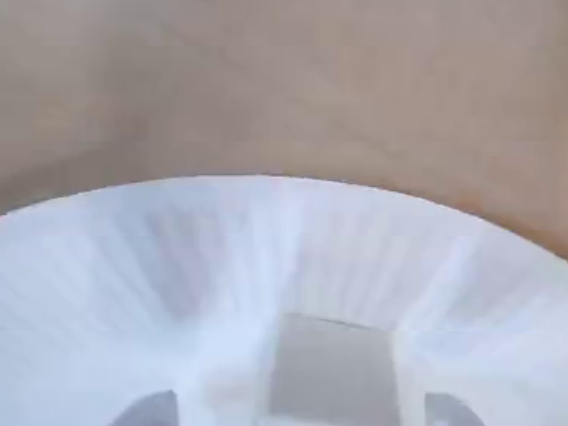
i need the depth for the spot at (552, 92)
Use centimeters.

The distance from the camera to the spot at (552, 92) is 9.8 cm.

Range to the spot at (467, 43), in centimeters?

The spot at (467, 43) appears at a camera distance of 9.4 cm.

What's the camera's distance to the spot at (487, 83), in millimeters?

Seen from the camera, the spot at (487, 83) lies at a depth of 97 mm.

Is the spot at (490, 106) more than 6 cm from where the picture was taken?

Yes.

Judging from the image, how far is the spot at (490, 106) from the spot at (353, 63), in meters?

distance from the spot at (490, 106) to the spot at (353, 63) is roughly 0.028 m

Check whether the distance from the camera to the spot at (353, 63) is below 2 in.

No.

